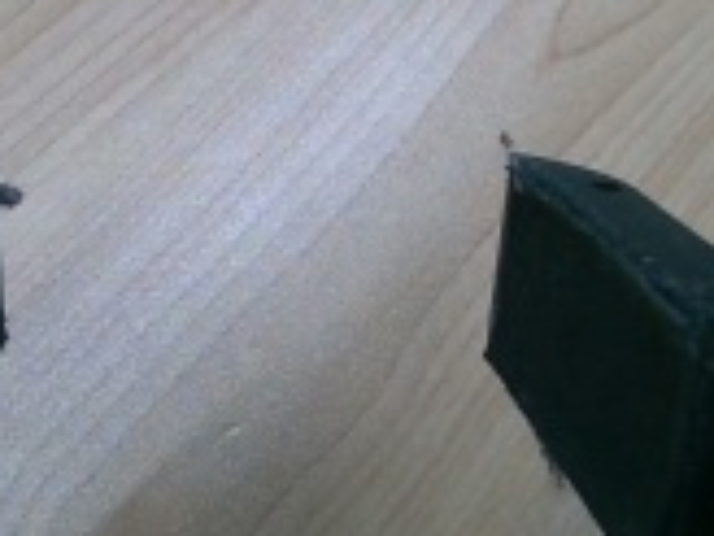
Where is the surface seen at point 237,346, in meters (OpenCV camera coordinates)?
(-0.018, 0.011, 0.138)

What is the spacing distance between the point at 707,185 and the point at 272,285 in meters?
0.068

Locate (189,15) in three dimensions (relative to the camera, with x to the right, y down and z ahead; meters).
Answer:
(-0.030, -0.046, 0.167)

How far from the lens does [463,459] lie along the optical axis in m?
0.133

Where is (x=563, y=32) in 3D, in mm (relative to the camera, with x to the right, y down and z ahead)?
(35, -41, 170)

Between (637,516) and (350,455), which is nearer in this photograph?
(637,516)

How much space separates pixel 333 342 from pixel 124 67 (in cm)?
6.3

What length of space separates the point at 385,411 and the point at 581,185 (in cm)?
5.0

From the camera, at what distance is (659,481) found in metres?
0.082

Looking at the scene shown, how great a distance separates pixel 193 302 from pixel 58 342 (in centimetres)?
2.1

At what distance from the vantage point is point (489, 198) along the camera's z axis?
0.501ft

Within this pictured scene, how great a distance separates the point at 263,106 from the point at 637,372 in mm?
91

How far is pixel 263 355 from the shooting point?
0.452 ft

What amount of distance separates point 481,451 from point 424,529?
0.043ft

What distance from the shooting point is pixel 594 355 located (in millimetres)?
90

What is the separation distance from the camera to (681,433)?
79 mm

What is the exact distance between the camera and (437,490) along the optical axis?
0.131 m

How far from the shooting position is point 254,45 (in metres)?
0.165

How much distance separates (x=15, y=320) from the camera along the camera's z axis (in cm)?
13.7

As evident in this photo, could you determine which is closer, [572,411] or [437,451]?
[572,411]
